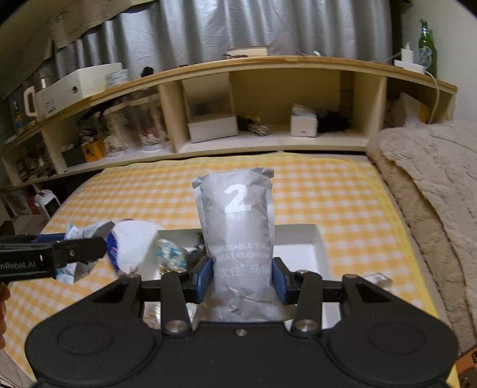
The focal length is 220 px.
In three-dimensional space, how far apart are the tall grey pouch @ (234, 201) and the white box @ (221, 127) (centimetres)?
It's about 68.7 cm.
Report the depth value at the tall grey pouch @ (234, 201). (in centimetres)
It's roughly 14.3 cm from the lens.
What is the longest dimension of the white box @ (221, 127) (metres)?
Approximately 0.177 m.
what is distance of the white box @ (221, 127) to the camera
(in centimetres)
Its depth is about 76.3 cm.
